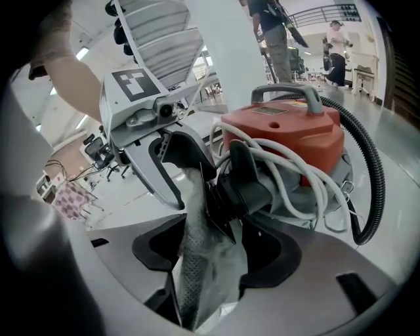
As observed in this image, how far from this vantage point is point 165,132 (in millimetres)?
135

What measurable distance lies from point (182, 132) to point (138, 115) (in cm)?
6.6

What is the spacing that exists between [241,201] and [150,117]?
0.143m

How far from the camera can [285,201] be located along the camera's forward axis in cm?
9.0

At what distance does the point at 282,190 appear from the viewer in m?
0.089

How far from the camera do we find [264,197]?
9.2 centimetres

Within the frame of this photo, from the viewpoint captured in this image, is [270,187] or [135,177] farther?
[135,177]

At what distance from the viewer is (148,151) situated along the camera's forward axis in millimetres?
105

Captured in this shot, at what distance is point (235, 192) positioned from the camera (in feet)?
0.315

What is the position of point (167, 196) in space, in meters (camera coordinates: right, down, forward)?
(-0.050, 0.032, 0.099)

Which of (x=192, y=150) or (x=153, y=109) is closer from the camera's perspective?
(x=153, y=109)

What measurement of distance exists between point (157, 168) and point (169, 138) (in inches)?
2.20

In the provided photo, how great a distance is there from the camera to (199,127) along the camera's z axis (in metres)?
1.073

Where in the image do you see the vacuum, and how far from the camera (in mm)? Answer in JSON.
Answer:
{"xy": [288, 134], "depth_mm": 83}

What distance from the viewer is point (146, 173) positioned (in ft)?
0.315

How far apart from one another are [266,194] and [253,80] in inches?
27.56

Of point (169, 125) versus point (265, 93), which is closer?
point (169, 125)

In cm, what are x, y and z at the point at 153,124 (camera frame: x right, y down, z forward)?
(-7.9, -5.6, 11.1)

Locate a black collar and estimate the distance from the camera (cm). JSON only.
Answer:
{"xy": [227, 189], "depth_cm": 10.1}

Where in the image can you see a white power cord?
(308, 177)
